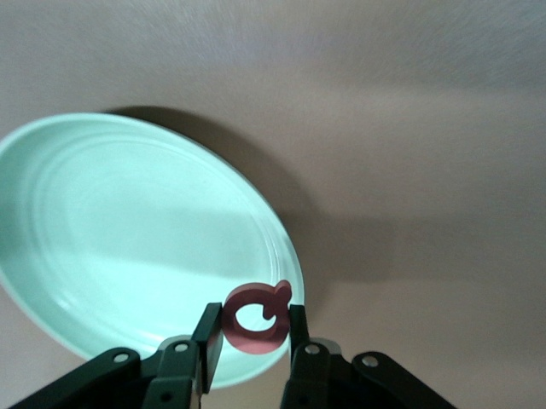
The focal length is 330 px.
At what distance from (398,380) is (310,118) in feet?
0.382

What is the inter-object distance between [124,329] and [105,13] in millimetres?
209

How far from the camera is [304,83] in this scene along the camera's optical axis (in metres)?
0.155

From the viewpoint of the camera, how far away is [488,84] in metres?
0.144

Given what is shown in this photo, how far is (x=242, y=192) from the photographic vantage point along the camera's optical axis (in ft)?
0.597

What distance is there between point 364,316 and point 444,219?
0.084 meters

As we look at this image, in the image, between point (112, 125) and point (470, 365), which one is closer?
point (112, 125)

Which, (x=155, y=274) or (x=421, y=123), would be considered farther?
(x=155, y=274)

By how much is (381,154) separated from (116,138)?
0.137 metres

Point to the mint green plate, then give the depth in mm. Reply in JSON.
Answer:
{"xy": [128, 246], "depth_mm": 215}

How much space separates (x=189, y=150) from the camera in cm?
16.9

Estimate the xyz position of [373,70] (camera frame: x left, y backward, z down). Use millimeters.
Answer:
(-44, -148, -62)

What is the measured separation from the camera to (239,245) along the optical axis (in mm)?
200

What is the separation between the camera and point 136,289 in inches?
9.14

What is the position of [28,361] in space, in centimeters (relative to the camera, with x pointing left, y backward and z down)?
(23.1, -30.7, 14.4)

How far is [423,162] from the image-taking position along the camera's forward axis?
0.539ft

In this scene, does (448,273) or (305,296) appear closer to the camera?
(448,273)

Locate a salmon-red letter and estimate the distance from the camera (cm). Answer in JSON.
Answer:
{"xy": [256, 317], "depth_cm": 22.1}

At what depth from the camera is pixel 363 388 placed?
0.104 m
